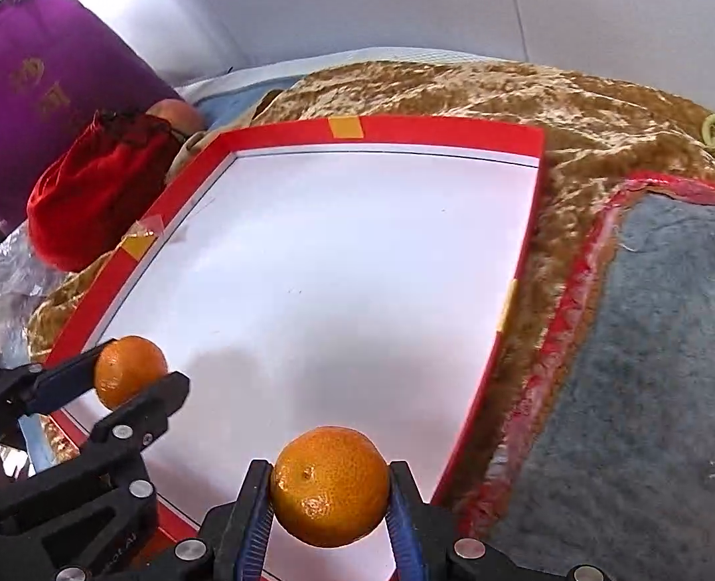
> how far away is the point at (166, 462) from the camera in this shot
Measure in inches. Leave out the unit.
7.0
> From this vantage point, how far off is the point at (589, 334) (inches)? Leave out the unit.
6.0
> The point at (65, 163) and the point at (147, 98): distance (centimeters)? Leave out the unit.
20.9
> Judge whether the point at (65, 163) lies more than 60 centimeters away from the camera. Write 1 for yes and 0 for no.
0
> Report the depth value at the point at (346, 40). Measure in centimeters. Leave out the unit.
40.3
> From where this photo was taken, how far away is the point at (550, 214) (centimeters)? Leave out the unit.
19.9
